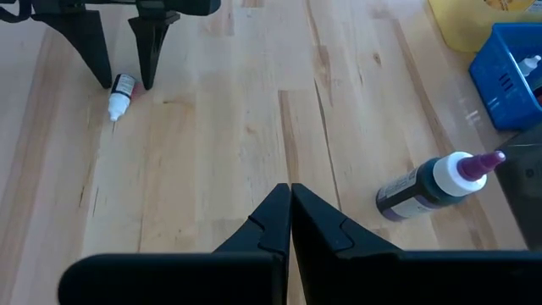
- If the vial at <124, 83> and the purple-capped bottle at <434, 187> swapped places, which one would move rightward in the picture, the purple-capped bottle at <434, 187> or the vial?
- the vial
- Should someone behind the camera, looking the same way, grab the vial with their left or right hand if they want to reach across their body?
- right
- If the purple-capped bottle at <434, 187> were pushed a little toward the left edge of the frame, would it get farther from the centre?
- no
- Poking the blue slotted plastic basket at <517, 115> so it moves toward the image's vertical centre line: right or left side?
- right
- Would a small pan to the left move the blue slotted plastic basket at <517, 115> closer to the edge of the picture?
- yes
